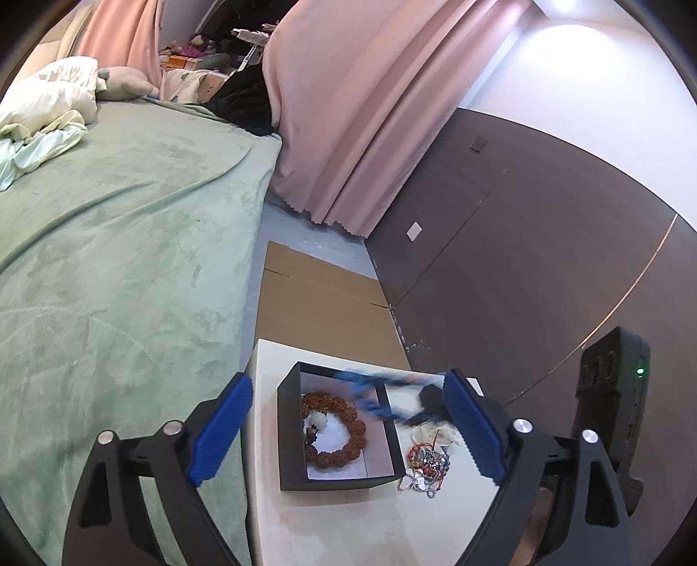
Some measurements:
How far is the surface at (431,195) from me, looking through this camera (centimetres)? Use a full sentence. The range from the camera to the surface at (431,195) is 137.4 centimetres.
What is the Euclidean distance between the surface at (431,195) and the surface at (204,344) (centimetres)? Use a full sentence. A string stretched from the surface at (431,195) to the surface at (204,344) would measure 141.7 centimetres.
Which one is farther, camera-wise: the surface at (349,208) or the surface at (204,344)? Use a full sentence. Ranking the surface at (349,208) and the surface at (204,344) by depth, the farther comes out as the surface at (349,208).
Compute the depth of the surface at (277,385) in camera coordinates. (in centimetres) Use a full sentence. From where the picture was taken, the surface at (277,385) is about 28.2 centimetres away.
Between the surface at (417,112) and the surface at (535,303), what's the distance (centimetres)? Use a full sentence. The real-world distance between the surface at (417,112) and the surface at (535,303) is approximately 122.5 centimetres.
